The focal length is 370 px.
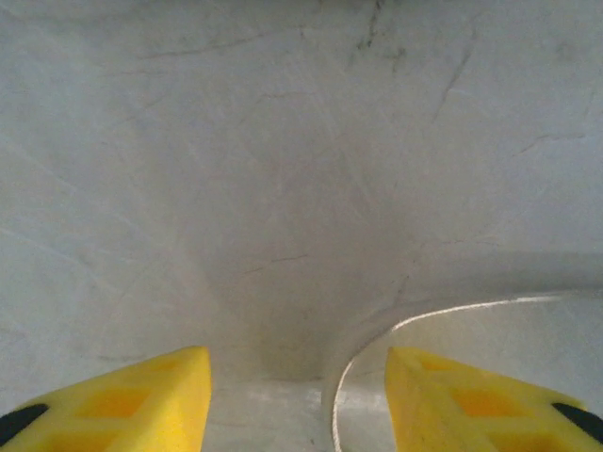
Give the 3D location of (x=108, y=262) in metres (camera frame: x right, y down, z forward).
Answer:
(-0.051, 0.010, 0.100)

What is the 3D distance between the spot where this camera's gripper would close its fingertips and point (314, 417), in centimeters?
2.2

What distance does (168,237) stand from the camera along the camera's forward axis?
0.098 meters

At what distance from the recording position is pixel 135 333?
102 mm

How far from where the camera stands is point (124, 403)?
7.1cm

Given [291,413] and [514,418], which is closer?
[514,418]

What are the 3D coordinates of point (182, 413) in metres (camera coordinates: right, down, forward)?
(-0.023, 0.037, 0.073)

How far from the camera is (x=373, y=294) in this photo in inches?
3.85

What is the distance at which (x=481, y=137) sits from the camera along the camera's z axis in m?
0.091

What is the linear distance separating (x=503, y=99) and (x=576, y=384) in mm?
79

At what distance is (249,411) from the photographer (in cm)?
10.4

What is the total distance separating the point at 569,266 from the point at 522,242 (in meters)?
0.014

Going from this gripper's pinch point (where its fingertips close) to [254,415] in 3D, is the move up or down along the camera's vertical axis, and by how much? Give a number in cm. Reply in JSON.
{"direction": "down", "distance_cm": 1.8}

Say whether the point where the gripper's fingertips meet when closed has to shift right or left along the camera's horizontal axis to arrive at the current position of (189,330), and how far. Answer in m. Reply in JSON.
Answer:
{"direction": "left", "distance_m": 0.030}

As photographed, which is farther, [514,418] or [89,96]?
[89,96]

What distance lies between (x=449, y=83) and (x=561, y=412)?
72 mm

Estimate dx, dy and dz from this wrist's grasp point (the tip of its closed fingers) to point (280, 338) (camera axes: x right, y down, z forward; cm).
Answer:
(-0.5, -0.5, 0.8)

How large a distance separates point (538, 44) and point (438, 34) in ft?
0.079

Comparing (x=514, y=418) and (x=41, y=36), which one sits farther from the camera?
(x=41, y=36)

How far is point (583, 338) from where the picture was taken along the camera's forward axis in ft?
0.319

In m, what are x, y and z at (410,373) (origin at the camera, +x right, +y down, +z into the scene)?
(0.024, 0.030, 0.076)

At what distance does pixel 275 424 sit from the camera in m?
0.104

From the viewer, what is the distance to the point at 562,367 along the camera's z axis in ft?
0.323

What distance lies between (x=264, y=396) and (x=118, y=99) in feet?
0.291

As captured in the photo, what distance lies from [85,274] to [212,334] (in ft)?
0.126
